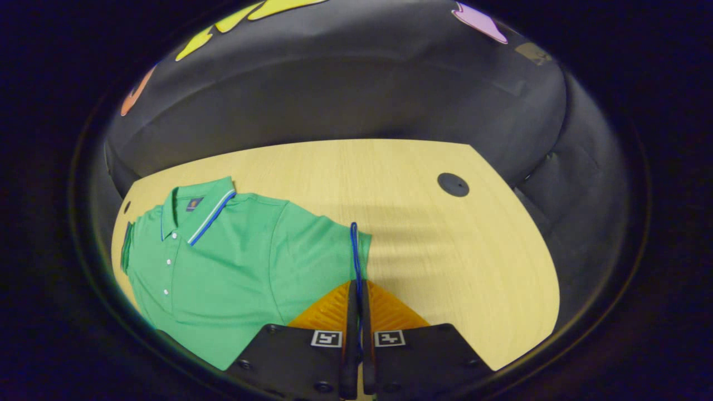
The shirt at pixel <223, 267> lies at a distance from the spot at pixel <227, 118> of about 30.3 cm.
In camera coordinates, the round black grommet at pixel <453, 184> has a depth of 24.7 cm.
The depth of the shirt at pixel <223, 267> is 13.8 cm.
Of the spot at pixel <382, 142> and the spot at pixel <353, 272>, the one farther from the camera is the spot at pixel <382, 142>.
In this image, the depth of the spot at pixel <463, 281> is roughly 14.1 cm.
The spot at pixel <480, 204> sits 22.0 cm from the camera.
